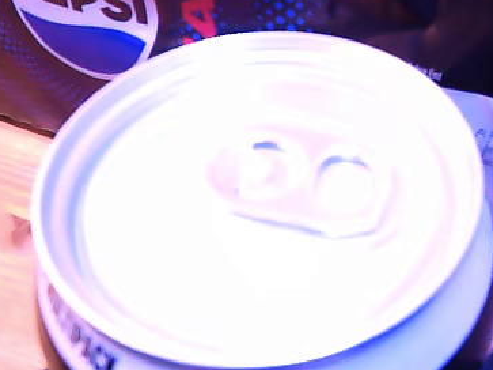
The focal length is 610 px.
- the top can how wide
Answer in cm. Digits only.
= 6.0
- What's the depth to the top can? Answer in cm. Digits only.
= 8.6
